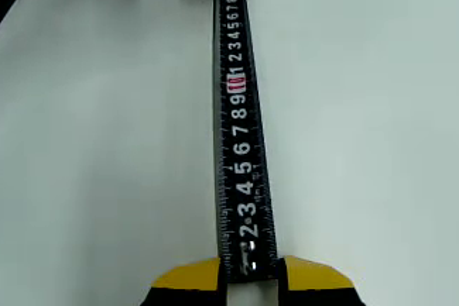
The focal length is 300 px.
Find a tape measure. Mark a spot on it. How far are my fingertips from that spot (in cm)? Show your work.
Where the fingertips would meet: at (267, 254), depth: about 12.5 cm
Tape measure: at (247, 250), depth: about 11.1 cm
Ahead = object depth - fingertip depth = 11.1 - 12.5 = -1.4 cm
Right of the fingertips: about -0.8 cm
Down from the fingertips: about -0.9 cm
Total distance = sqrt(ahead^2 + right^2 + down^2) = sqrt((-1.4)^2 + (-0.8)^2 + (-0.9)^2) = 1.8 cm
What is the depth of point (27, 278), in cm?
11.6
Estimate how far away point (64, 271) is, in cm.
12.1
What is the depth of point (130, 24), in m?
0.212
